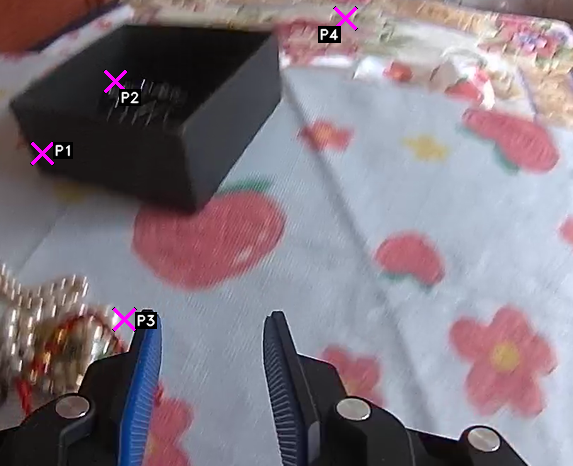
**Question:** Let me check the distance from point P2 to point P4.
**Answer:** 1.004 m

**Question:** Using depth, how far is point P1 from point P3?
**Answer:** 0.129 m

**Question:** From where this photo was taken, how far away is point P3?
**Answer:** 0.183 m

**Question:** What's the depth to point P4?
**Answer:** 1.122 m

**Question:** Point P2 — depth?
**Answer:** 0.297 m

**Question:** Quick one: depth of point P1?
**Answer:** 0.236 m

